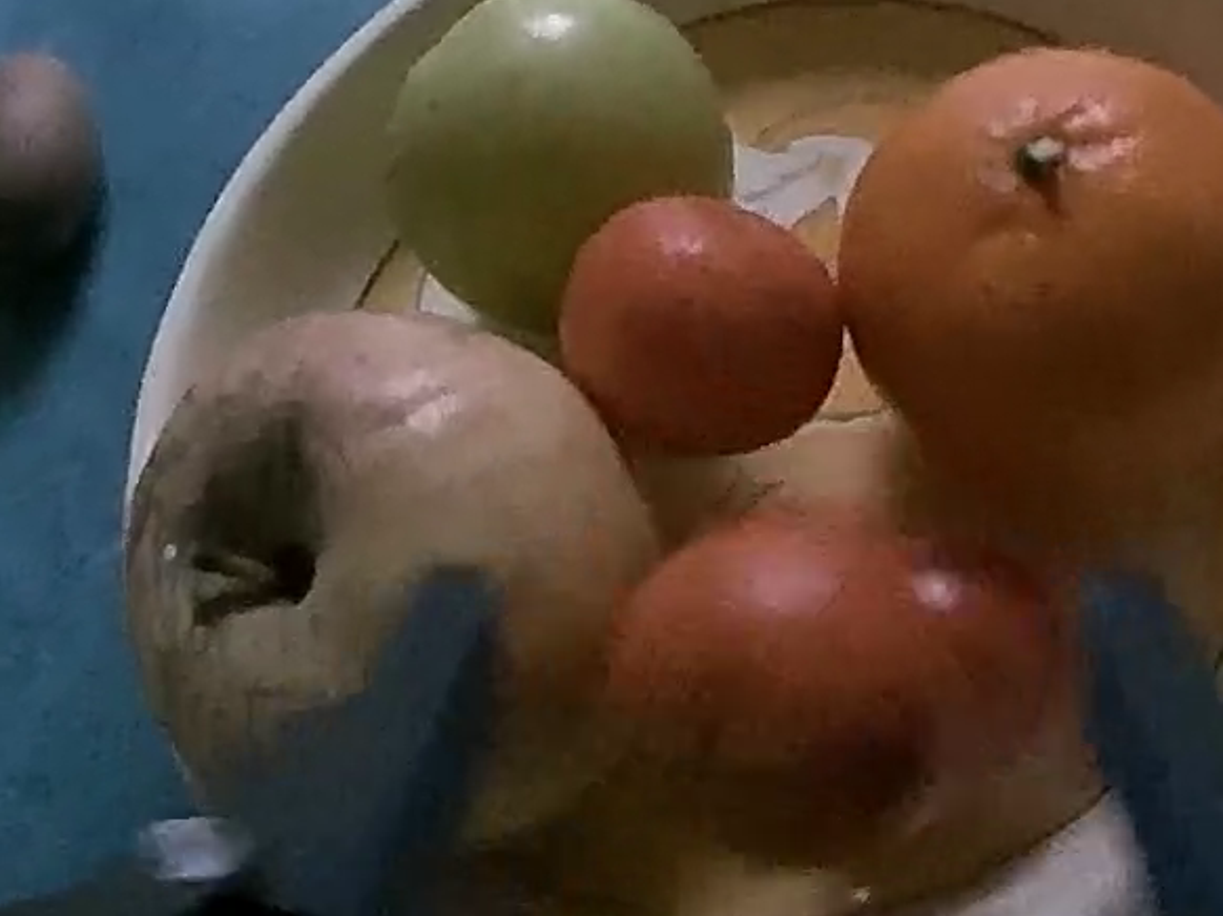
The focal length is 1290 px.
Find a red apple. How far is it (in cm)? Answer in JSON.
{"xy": [822, 688], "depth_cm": 12.1}
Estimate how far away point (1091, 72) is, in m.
0.159
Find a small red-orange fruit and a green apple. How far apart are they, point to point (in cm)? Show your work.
Small red-orange fruit: pixel (700, 326), depth: about 15.6 cm
Green apple: pixel (560, 152), depth: about 17.8 cm
Offset across the image: about 3.1 cm
Depth offset = 17.8 - 15.6 = 2.2 cm
Total distance = sqrt(offset across the image^2 + depth offset^2) = sqrt(3.1^2 + 2.2^2) = 3.8 cm
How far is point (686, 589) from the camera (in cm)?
13.1
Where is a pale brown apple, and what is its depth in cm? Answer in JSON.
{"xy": [381, 519], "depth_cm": 13.4}
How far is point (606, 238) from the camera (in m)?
0.167
